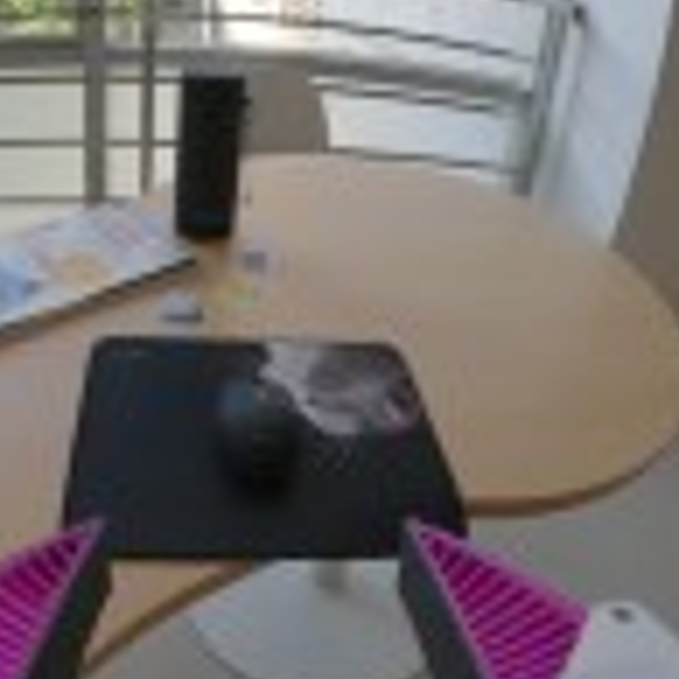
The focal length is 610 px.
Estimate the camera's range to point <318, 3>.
167.7 centimeters from the camera.
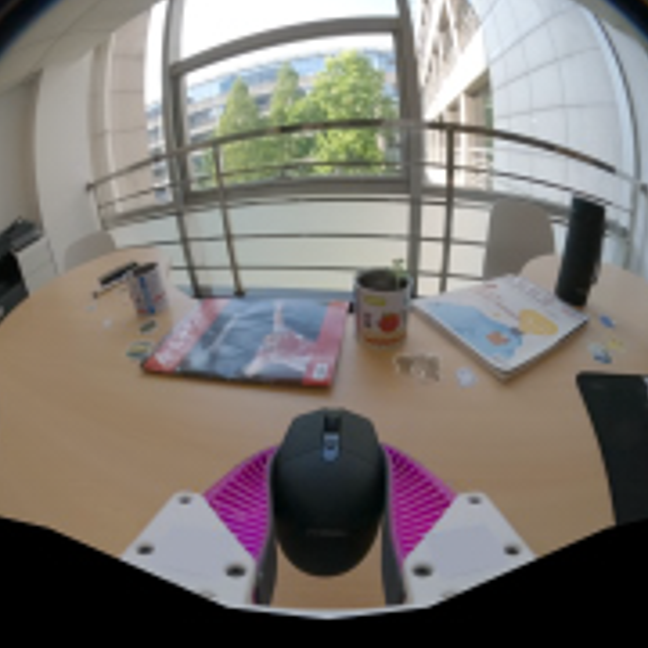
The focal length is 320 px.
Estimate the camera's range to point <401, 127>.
133.1 centimeters from the camera.
